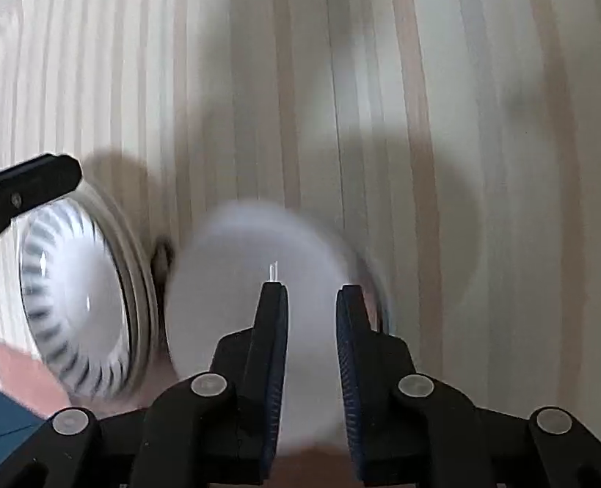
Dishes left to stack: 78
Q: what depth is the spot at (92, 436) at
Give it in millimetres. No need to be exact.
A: approximately 68 mm
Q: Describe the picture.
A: A black two-fingered gripper is over a round white dish, with a ridged, round white dish to the left and a striped pale surface behind.
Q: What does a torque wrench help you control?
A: It helps you control how tightly a bolt or nut is turned.
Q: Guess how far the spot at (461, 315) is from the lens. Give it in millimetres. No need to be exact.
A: approximately 256 mm
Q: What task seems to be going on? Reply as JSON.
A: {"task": "reaching for a round white dish with a gripper"}
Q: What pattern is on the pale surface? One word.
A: Stripes
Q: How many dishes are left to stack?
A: 78 dishes
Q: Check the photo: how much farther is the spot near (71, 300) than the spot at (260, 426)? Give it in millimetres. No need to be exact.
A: approximately 310 mm
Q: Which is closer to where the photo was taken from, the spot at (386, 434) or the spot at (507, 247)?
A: the spot at (386, 434)
